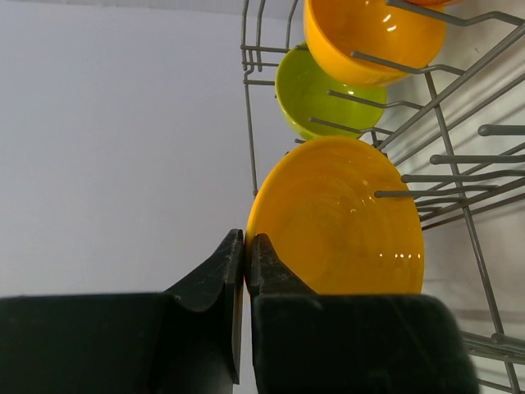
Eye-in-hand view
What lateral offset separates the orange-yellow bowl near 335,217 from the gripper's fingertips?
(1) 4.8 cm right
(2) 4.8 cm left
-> 1
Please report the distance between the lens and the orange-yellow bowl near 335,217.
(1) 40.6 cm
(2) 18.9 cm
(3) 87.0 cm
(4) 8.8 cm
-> 2
